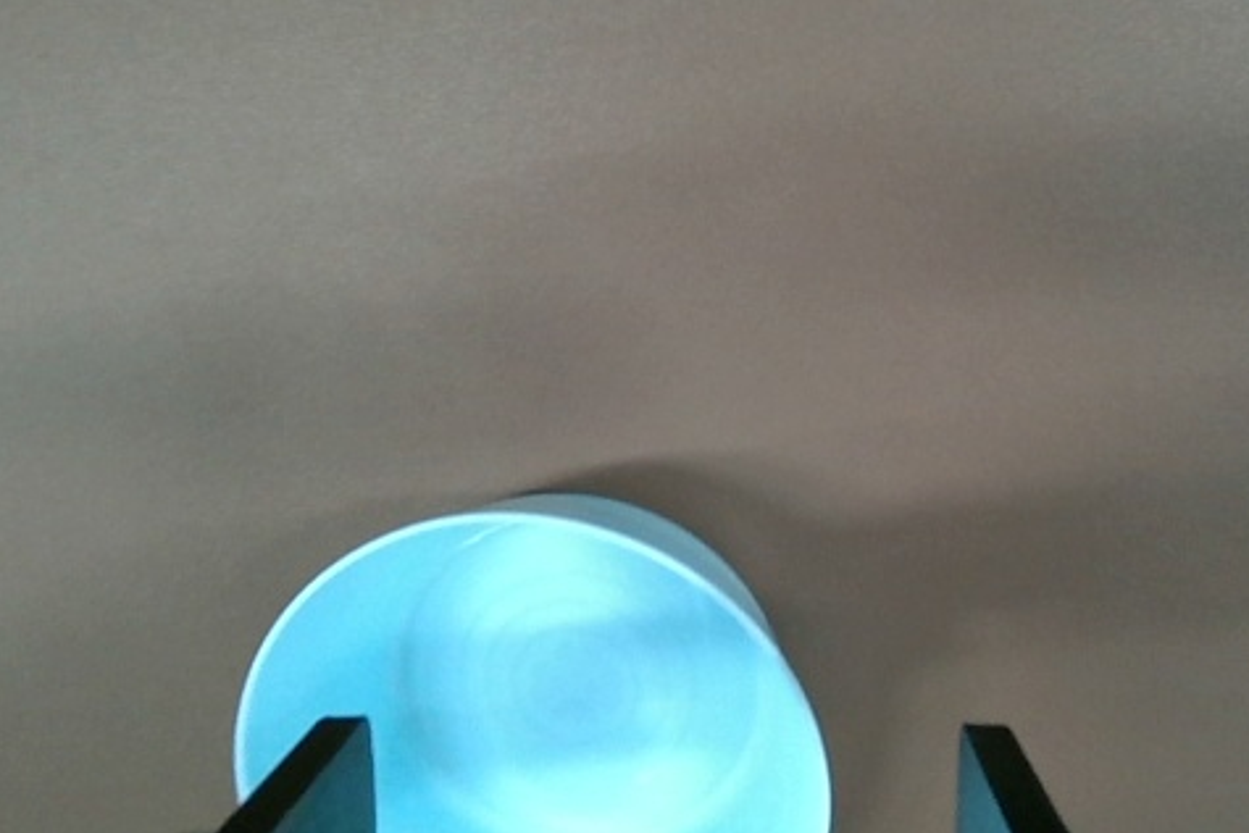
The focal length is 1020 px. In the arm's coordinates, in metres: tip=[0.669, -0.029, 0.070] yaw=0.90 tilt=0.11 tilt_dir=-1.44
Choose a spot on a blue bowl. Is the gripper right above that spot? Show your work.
Blue bowl: at (606, 773)
Going straight down, the gripper lands at: (715, 580)
Gap right in the image ≈ -0.027 m
Gap up in the image ≈ -0.051 m
Image right, in the arm's axes = (cos(yaw), sin(yaw)) = (cos(0.90), sin(0.90)) = (0.622, 0.783)
Image up, in the arm's axes = (-sin(yaw), cos(yaw)) = (-0.783, 0.622)
Move = gap right × image right + gap up × image up = -0.027 × (0.622, 0.783) + (-0.051) × (-0.783, 0.622) = (0.023, -0.053) m
New position = tip + move = (0.669, -0.029) + (0.023, -0.053) = (0.692, -0.082) m
Distance to move = √(0.023² + (-0.053)²) = 0.058 m
Lined up (within 0.02 m)? 0.058 ≥ 0.02, so no
